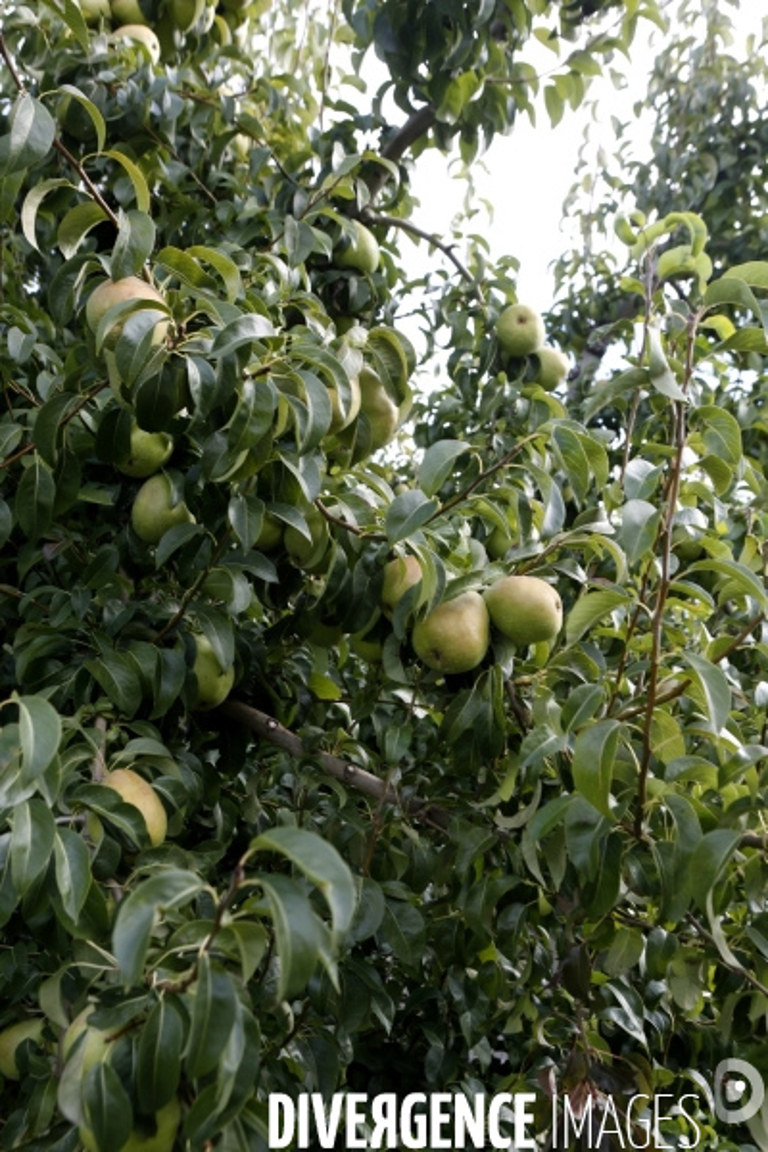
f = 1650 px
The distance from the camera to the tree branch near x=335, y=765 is 167 cm.
